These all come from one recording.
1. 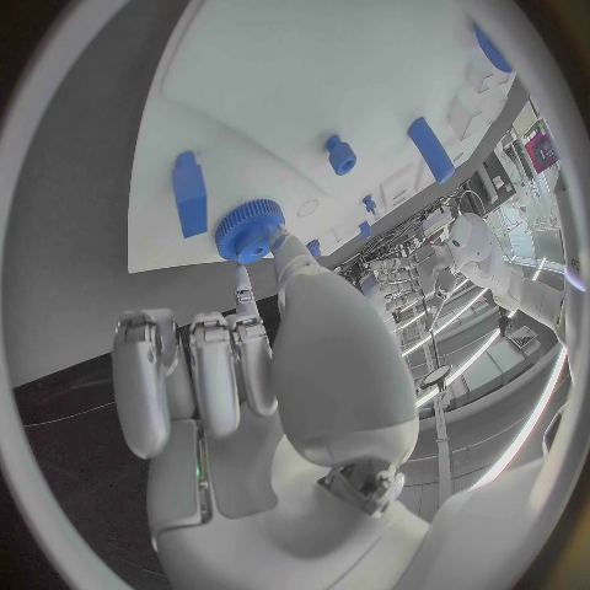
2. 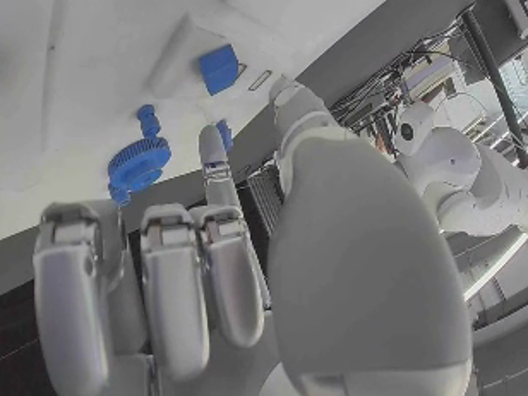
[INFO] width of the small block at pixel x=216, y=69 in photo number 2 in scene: 2.3 cm.
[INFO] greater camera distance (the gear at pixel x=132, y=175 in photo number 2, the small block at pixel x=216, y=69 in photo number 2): The gear.
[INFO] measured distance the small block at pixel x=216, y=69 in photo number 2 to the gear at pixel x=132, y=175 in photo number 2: 11.8 cm.
